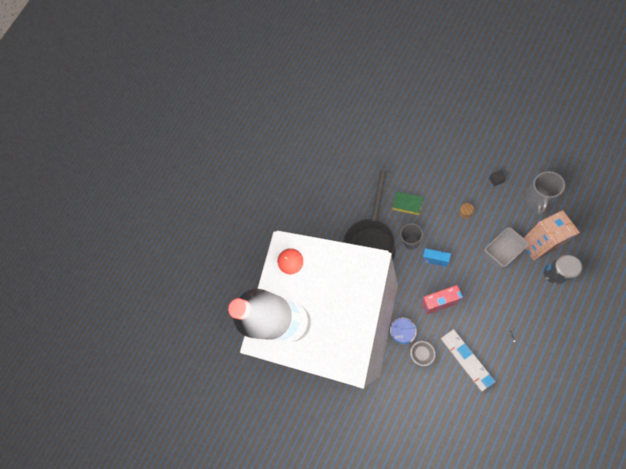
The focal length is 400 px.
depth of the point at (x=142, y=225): 1.6 meters
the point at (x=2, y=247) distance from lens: 1.8 meters
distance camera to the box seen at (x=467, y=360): 1.2 meters
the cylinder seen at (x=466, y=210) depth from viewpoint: 1.3 meters
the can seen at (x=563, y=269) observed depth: 1.1 meters
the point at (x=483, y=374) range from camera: 1.2 meters
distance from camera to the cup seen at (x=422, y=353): 1.2 meters
